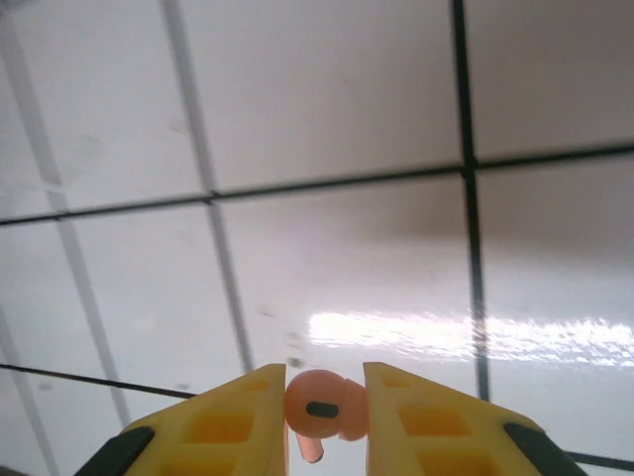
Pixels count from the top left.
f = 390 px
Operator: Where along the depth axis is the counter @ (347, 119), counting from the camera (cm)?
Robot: 13.1
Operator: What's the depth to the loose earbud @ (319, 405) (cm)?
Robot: 8.3
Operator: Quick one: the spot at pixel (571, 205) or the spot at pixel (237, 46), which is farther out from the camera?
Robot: spot at pixel (237, 46)
